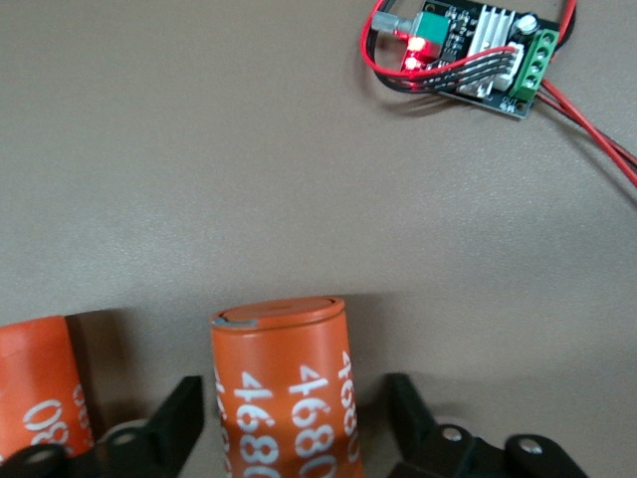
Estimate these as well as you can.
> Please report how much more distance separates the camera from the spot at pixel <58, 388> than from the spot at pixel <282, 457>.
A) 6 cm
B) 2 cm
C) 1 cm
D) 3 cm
D) 3 cm
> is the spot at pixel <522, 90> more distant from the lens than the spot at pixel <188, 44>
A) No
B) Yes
A) No
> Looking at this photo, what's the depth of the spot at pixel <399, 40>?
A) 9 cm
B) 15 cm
B) 15 cm
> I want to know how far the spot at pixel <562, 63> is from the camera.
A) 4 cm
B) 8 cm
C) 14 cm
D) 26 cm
C) 14 cm
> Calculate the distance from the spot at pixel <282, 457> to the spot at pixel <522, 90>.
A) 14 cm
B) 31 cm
A) 14 cm
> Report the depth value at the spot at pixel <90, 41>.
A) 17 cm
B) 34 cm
A) 17 cm
